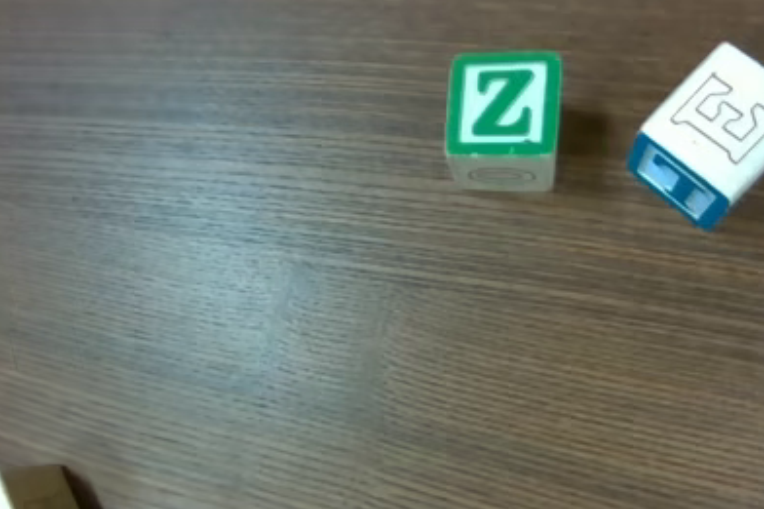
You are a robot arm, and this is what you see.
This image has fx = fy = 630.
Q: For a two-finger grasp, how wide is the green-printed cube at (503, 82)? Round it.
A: around 3 centimeters
